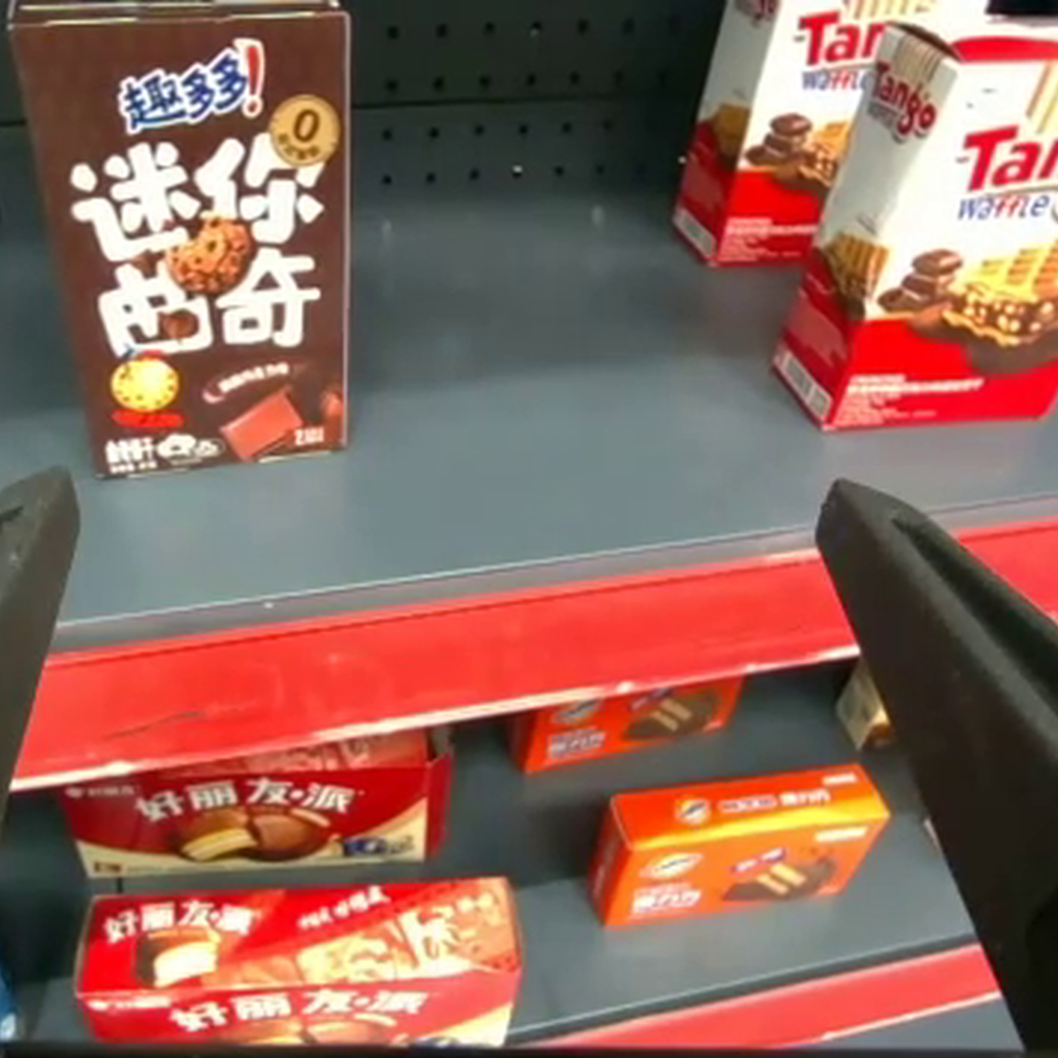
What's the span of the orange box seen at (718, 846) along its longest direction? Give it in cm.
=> 15.0
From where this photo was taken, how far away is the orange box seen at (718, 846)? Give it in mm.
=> 515
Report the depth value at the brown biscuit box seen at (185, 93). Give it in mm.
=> 238
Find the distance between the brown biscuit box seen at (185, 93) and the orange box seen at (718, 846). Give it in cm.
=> 45.0
